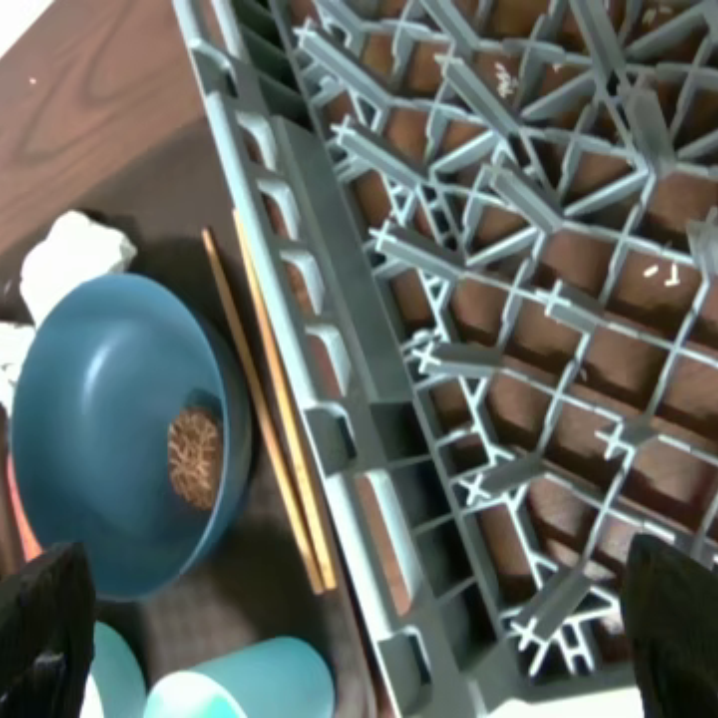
**Question:** What is the distance that the fingertips are from the bowl @ (128, 361)? Tell me briefly.
**Answer:** About 403 mm from the bowl @ (128, 361).

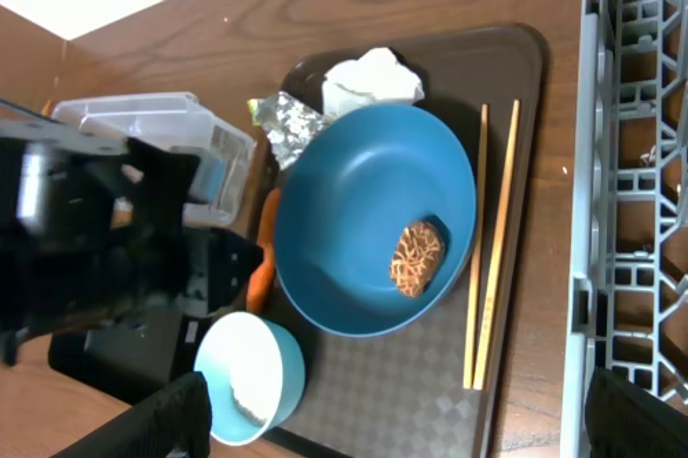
**Question:** What is the distance that the fingertips are from the carrot @ (260, 293)? Tell me briefly.
**Answer:** About 406 mm from the carrot @ (260, 293).

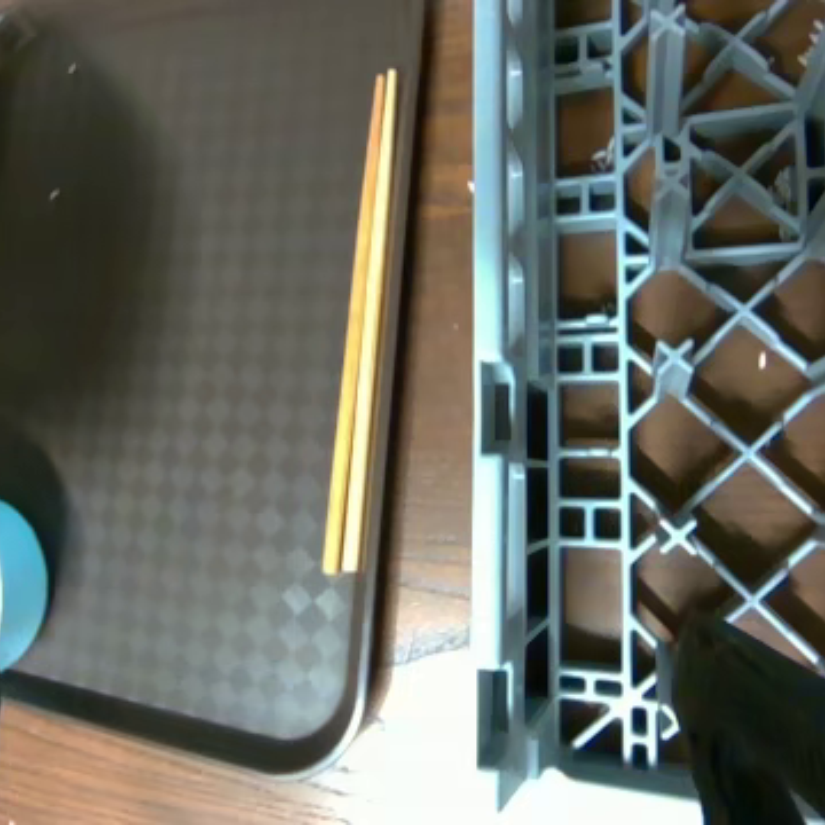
**Question:** What is the distance that the fingertips are from the black tray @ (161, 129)? Tell me briefly.
**Answer:** About 387 mm from the black tray.

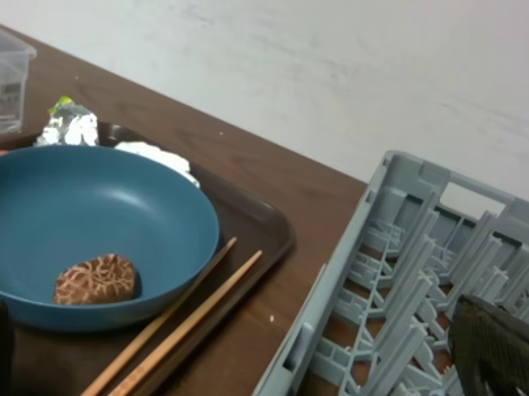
**Question:** What is the distance that the fingertips are from the bowl @ (59, 205)? Tell me briefly.
**Answer:** About 330 mm from the bowl @ (59, 205).

